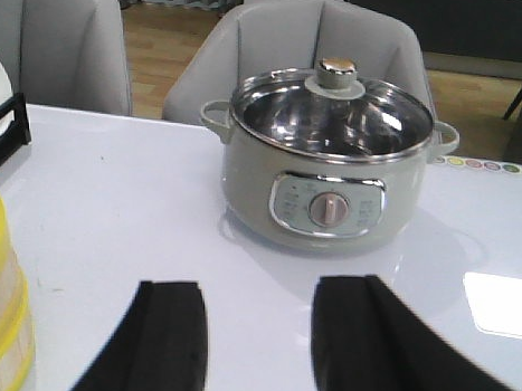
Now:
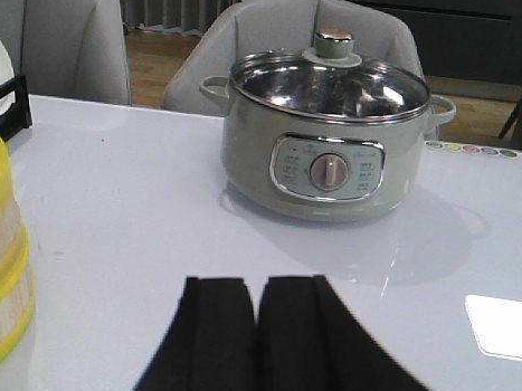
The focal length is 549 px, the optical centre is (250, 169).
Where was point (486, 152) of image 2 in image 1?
[489, 167]
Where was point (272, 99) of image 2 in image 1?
[272, 133]
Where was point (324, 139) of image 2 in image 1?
[324, 178]
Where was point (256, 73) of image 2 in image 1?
[256, 96]
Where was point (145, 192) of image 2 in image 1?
[145, 218]
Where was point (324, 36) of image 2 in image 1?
[327, 67]
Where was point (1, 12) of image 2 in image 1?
out of view
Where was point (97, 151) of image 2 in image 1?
[97, 170]
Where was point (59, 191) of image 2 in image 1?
[59, 217]
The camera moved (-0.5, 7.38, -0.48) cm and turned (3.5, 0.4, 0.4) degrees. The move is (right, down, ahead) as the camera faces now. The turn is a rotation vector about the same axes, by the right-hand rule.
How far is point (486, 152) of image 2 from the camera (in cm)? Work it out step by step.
Match in image 1: (489, 167)
Lens distortion: small
Without the rotation = (489, 167) rotated by (-3.5, -0.4, -0.4) degrees = (485, 199)
Disparity in y = 199 − 152 = 47 px
Pixels from centre = 199 − 169 = 30 px
Depth = (focal length × move down − pixels from centre × move ahead) ÷ disparity = (549 × 7.38 − 30 × (-0.48)) ÷ 47 = (4051.62 − (-14.4)) ÷ 47 = 4066.02 ÷ 47 = 86.5 cm
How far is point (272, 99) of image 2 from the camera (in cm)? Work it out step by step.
Match in image 1: (272, 133)
Lens distortion: small
Without the rotation = (272, 133) rotated by (-3.5, -0.4, -0.4) degrees = (268, 166)
Disparity in y = 166 − 99 = 67 px
Pixels from centre = 166 − 169 = -3 px
Depth = (focal length × move down − pixels from centre × move ahead) ÷ disparity = (549 × 7.38 − (-3) × (-0.48)) ÷ 67 = (4051.62 − 1.44) ÷ 67 = 4050.18 ÷ 67 = 60.5 cm
